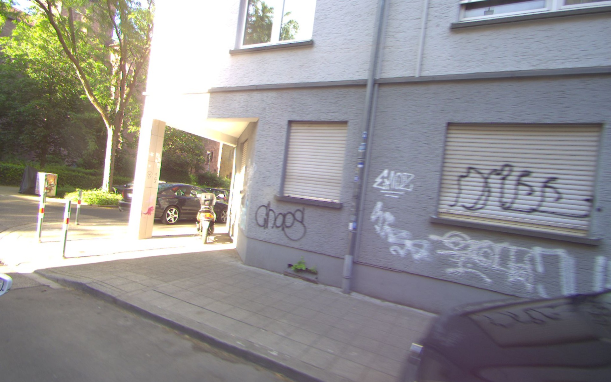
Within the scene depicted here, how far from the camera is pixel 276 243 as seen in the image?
5.77m

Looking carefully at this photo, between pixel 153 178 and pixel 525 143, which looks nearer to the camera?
pixel 525 143

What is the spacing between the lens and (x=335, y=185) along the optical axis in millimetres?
5420

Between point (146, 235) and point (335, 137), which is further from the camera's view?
point (146, 235)

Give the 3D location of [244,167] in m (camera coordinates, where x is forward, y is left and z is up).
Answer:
(8.59, 1.70, 0.85)

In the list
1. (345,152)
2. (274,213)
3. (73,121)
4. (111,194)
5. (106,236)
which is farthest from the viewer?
(73,121)

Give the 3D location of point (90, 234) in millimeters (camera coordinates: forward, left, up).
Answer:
(7680, 5286, -820)

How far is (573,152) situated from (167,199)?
34.2 ft

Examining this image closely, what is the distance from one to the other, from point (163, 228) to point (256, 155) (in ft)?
18.1

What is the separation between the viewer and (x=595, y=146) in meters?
3.93

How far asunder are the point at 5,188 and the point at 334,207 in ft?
63.6

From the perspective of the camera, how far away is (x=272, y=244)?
5814 millimetres

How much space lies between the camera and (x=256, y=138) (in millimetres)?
6182

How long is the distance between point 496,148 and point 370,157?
1.77 metres

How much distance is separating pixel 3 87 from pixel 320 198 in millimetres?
25300

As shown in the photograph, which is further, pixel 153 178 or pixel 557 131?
pixel 153 178

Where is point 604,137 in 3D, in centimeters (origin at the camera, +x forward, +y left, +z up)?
(386, -365, 73)

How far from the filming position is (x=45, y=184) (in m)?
14.9

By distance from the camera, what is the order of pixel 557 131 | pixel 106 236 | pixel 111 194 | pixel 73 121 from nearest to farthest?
pixel 557 131, pixel 106 236, pixel 111 194, pixel 73 121

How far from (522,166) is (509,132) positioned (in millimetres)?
492

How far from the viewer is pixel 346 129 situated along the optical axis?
212 inches

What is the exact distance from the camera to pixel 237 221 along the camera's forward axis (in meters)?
7.89

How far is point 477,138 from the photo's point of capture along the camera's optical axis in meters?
4.50
